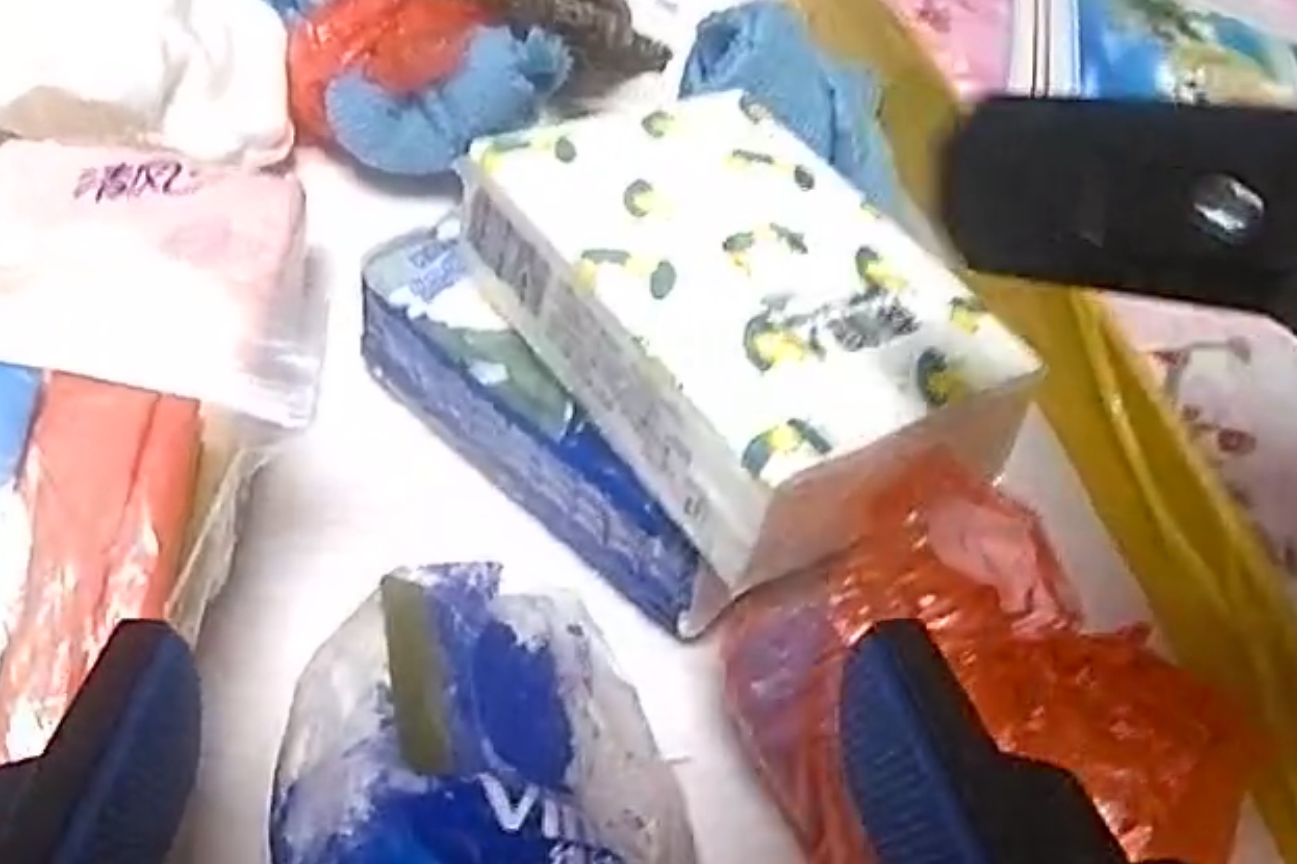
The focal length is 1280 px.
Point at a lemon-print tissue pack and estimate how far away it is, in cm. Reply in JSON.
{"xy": [746, 332], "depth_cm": 16.1}
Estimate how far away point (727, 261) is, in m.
0.17
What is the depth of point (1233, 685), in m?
0.15
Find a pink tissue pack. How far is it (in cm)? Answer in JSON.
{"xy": [90, 259], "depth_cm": 18.9}
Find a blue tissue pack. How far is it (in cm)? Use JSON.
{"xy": [506, 415], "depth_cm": 18.5}
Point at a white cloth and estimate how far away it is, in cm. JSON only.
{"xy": [48, 82], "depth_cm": 21.2}
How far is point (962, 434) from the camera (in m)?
0.16
